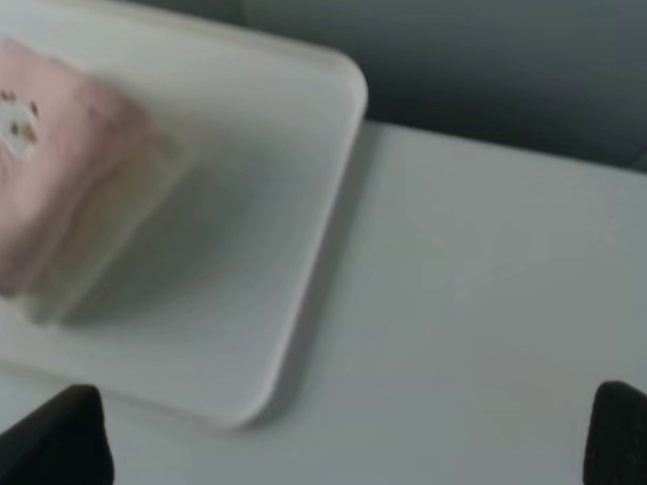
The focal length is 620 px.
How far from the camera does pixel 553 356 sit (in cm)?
37.9

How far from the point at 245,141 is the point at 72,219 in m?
0.115

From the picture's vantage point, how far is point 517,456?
1.215ft

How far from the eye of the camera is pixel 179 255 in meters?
0.391

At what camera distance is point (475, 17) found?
1.311ft

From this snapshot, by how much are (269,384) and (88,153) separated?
167 millimetres

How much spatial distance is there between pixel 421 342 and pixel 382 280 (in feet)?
0.145

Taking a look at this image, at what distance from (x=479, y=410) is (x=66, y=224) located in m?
0.261

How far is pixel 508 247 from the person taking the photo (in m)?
0.390

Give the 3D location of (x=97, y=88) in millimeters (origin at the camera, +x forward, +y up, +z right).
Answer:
(341, 83, -122)

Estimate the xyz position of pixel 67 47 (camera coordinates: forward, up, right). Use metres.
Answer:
(0.415, 0.128, -0.168)

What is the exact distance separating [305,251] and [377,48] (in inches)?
6.45

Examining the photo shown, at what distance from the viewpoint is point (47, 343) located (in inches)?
15.03

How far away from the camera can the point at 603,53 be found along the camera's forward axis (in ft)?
1.322

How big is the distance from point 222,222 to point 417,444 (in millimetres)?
180

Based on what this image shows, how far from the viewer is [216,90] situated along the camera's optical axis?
0.410 m

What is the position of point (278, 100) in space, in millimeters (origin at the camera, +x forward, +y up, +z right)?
(408, 93, -29)

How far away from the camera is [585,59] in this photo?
16.17 inches
